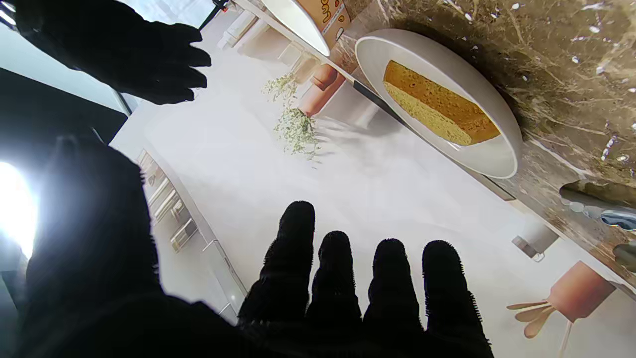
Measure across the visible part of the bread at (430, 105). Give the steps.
Physical size ≈ 15.9 cm
Edges: (383, 80), (491, 138)
Size in pixels = √((491 − 383)² + (138 − 80)²) = 123 px
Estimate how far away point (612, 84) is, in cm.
16.5
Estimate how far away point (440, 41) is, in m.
0.266
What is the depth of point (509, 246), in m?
0.570
